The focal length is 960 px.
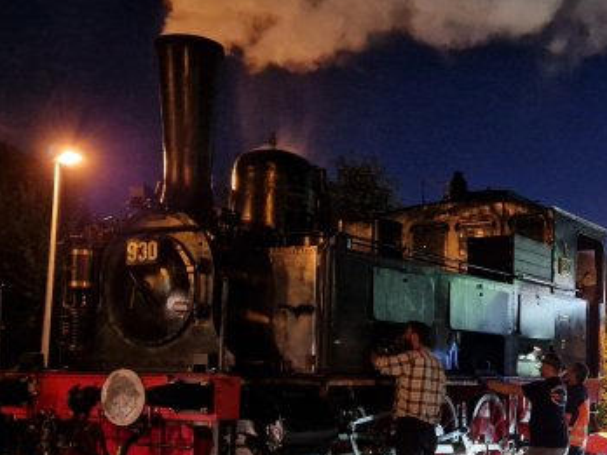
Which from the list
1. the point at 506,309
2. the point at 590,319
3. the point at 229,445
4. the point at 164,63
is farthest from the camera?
the point at 590,319

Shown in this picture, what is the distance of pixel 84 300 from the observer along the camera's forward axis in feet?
30.6

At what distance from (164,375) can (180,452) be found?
0.62 meters

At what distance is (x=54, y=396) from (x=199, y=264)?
1.68 metres

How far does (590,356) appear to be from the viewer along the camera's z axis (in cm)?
1271

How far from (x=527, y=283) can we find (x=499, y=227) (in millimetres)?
756

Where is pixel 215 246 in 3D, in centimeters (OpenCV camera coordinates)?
(-72, 17, 822)

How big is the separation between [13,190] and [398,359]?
23.1 metres

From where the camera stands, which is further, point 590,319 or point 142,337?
point 590,319

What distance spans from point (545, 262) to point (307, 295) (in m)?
4.41

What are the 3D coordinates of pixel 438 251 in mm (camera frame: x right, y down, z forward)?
(1649, 298, 11624)

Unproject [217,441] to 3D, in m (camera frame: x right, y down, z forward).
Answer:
(-0.65, 1.63, 7.36)

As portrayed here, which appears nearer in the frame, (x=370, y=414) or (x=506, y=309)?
(x=370, y=414)

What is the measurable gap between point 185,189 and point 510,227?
14.3 feet

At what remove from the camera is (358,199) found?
3308cm

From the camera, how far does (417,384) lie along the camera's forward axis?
7116 millimetres

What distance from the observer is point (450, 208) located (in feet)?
38.5

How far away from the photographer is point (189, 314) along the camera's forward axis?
8.31 m

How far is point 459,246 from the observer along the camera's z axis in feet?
37.6

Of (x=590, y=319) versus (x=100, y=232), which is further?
(x=590, y=319)

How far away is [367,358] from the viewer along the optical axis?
866cm

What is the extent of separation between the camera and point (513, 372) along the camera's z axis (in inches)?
428

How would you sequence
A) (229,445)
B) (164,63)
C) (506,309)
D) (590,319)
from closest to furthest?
(229,445) < (164,63) < (506,309) < (590,319)
